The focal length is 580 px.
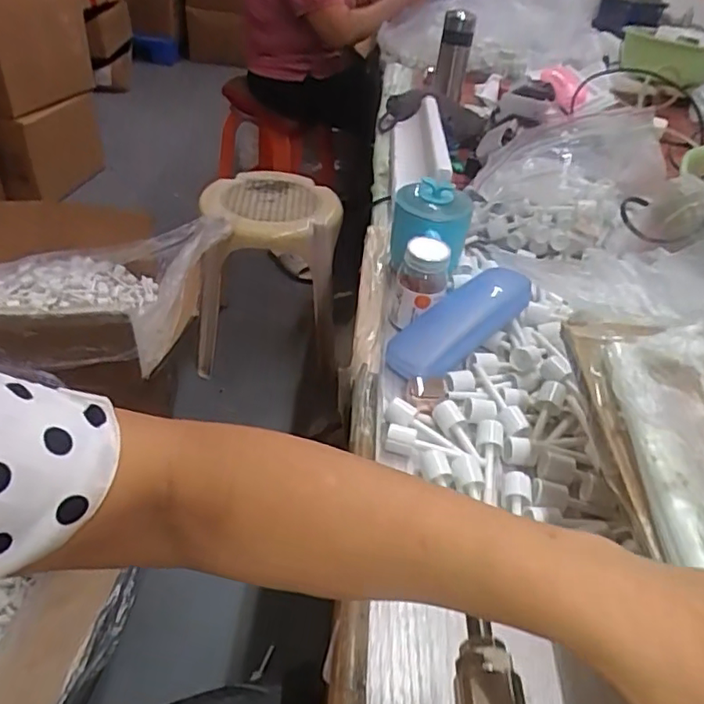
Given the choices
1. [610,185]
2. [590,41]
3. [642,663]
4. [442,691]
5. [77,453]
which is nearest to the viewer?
[642,663]

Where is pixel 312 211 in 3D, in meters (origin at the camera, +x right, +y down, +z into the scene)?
(-0.090, -0.324, 1.338)

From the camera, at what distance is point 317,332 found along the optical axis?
1695mm

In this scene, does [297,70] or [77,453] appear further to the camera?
[297,70]

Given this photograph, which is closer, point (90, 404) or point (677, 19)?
point (90, 404)

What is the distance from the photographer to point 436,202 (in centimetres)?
58.4

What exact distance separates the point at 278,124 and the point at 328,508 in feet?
6.465

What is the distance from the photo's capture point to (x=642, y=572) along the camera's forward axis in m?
0.207

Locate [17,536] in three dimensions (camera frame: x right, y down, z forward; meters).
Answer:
(-0.118, 0.065, 0.211)

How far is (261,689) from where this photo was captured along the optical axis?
45.0 centimetres

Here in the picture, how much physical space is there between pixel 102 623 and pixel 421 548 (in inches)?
20.29

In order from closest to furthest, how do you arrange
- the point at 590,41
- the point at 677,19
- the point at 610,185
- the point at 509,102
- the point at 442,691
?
the point at 442,691 → the point at 610,185 → the point at 509,102 → the point at 590,41 → the point at 677,19

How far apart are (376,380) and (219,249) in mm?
940

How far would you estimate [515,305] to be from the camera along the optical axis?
0.526 metres

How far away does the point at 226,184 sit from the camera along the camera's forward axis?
148.3cm

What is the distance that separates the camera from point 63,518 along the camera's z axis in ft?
0.720

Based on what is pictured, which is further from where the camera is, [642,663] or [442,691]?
[442,691]

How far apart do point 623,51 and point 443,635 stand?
1.591 metres

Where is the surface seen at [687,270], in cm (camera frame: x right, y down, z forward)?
(28.1, -6.9, 47.9)

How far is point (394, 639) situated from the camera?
1.101 ft

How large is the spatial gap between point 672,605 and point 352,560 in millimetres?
115

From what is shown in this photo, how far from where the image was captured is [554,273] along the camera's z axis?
0.495 meters

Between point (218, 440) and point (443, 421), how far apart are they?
0.748ft
